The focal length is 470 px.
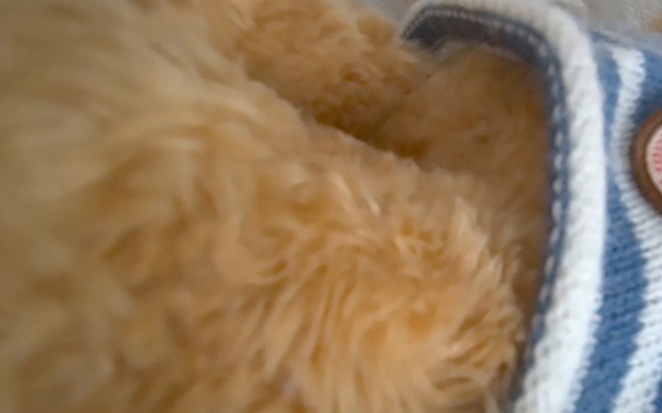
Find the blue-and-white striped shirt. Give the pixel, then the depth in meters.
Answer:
(659, 290), 0.066 meters

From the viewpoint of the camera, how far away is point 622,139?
0.238 feet

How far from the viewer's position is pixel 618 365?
6.4cm

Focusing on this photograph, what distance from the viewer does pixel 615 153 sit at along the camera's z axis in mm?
71

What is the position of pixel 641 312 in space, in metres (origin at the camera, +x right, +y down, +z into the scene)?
(0.049, 0.016, 0.065)

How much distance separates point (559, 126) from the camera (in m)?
0.07

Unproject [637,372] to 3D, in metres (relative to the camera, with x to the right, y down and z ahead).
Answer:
(0.047, 0.024, 0.064)

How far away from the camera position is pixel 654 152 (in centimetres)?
7.3

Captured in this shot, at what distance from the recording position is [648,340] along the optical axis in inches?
2.53

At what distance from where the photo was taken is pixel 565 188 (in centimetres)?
7.0

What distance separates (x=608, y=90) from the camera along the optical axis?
0.07 m
